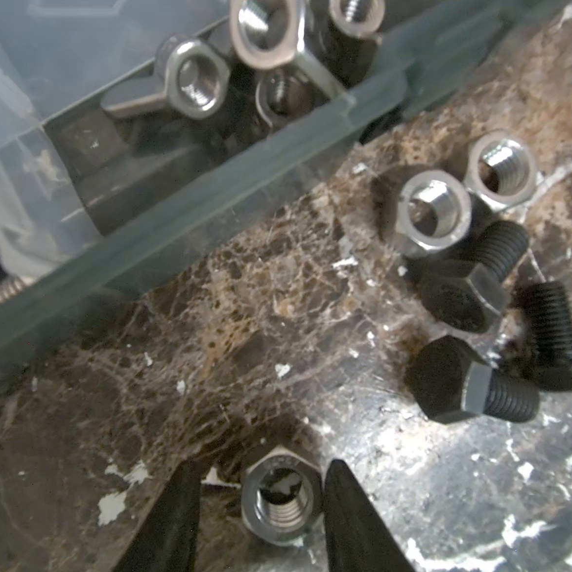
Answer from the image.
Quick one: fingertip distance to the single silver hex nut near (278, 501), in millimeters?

14 mm

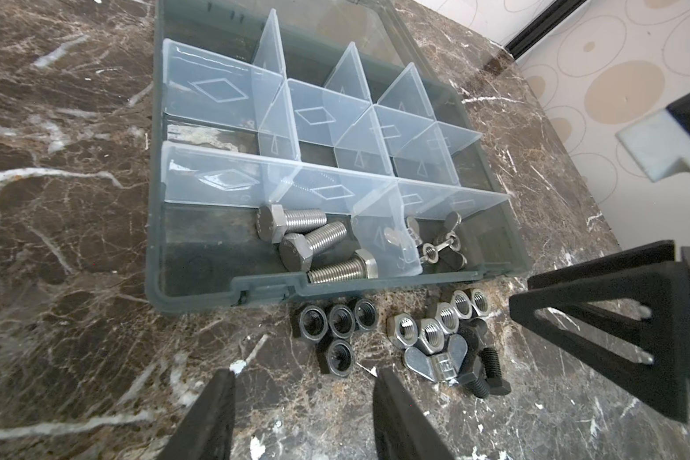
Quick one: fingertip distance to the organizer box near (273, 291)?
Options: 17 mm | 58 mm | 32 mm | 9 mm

58 mm

